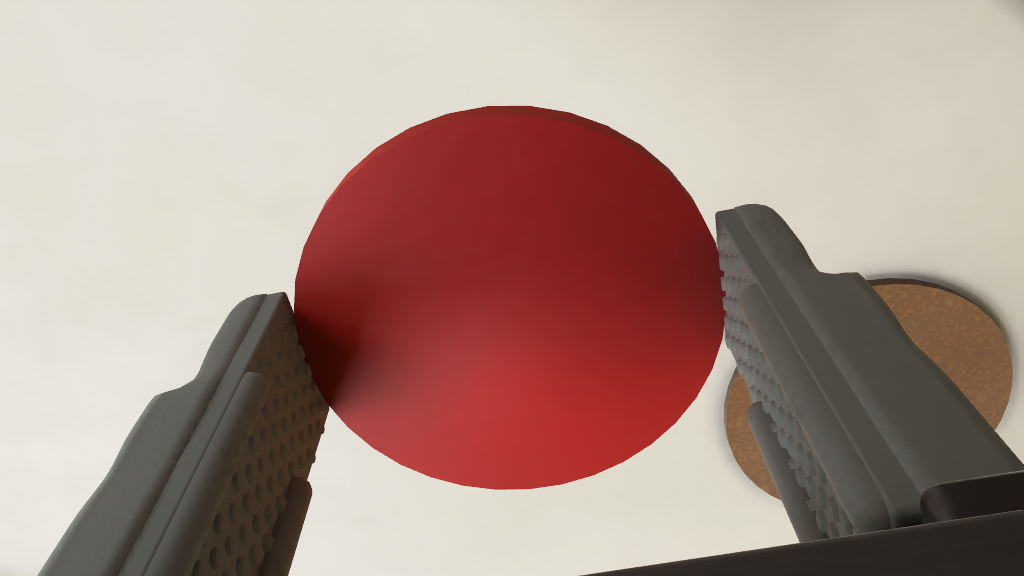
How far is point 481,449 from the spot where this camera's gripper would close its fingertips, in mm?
29

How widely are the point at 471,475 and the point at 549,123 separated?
0.08 m

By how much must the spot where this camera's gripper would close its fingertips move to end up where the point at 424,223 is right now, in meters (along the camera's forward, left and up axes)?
(-0.016, 0.015, 0.016)

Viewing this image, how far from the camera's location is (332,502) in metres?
0.37

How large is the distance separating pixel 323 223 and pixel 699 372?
7.6 cm

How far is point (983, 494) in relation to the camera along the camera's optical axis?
0.07 meters

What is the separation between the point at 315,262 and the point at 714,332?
0.07 meters

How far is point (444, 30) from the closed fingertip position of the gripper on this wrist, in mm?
153

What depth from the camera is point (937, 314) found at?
1.058 feet

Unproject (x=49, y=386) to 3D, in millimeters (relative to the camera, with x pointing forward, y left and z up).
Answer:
(342, 197, -42)

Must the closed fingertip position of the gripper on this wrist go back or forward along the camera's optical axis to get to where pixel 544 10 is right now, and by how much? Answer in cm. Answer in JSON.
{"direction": "forward", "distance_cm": 11.7}

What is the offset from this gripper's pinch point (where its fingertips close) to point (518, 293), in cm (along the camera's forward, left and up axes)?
(-1.3, -0.2, 0.4)

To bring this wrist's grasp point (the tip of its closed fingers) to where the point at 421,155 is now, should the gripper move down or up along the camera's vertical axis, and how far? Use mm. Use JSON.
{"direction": "up", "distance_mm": 27}

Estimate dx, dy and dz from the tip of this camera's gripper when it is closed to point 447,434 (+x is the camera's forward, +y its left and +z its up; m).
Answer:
(0.006, 0.012, -0.024)

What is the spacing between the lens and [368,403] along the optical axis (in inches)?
6.16

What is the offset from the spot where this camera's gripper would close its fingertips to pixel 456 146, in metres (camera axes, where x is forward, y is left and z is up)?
(-0.021, 0.009, 0.029)

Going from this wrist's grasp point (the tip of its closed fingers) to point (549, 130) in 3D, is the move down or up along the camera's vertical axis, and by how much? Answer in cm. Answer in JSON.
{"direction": "up", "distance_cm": 3.1}

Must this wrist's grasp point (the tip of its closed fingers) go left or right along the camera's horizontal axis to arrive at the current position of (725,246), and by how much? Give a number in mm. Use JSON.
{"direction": "right", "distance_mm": 36}

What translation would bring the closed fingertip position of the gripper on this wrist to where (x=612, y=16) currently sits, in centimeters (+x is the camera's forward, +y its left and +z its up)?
(11.8, -3.4, 9.7)

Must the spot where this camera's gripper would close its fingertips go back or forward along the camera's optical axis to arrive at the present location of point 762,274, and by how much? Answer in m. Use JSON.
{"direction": "back", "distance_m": 0.033}
